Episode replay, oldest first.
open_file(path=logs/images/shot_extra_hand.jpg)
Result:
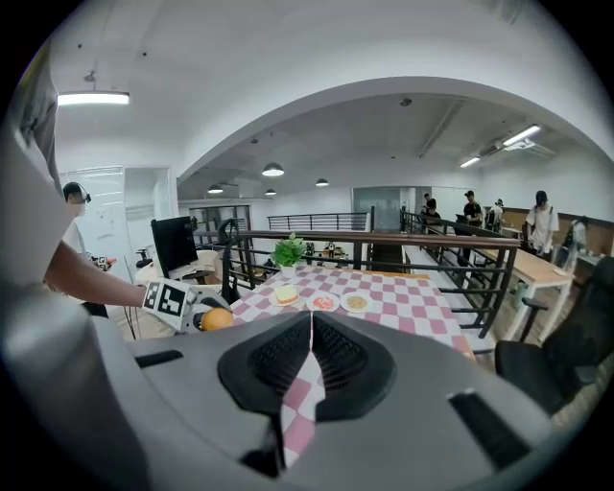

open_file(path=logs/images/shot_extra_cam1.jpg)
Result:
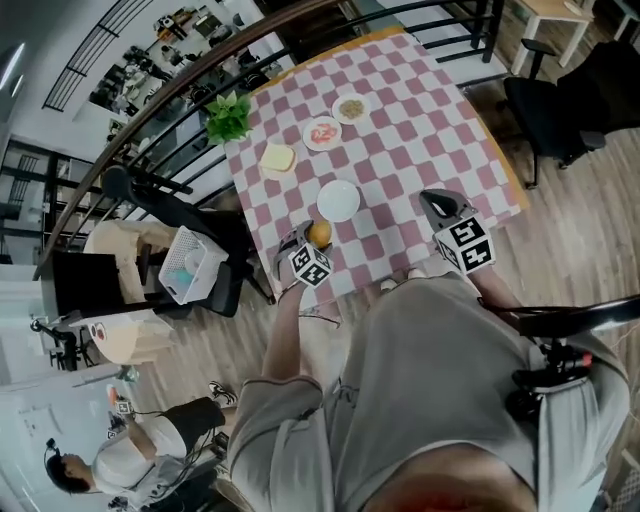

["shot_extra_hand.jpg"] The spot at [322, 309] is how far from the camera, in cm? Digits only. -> 60
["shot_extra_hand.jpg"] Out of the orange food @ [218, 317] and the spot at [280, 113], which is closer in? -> orange food @ [218, 317]
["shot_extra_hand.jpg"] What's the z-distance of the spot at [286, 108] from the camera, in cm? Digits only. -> 104
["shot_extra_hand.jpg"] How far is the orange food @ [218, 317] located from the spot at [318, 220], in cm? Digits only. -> 697
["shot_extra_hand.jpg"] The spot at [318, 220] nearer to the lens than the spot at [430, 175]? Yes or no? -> No
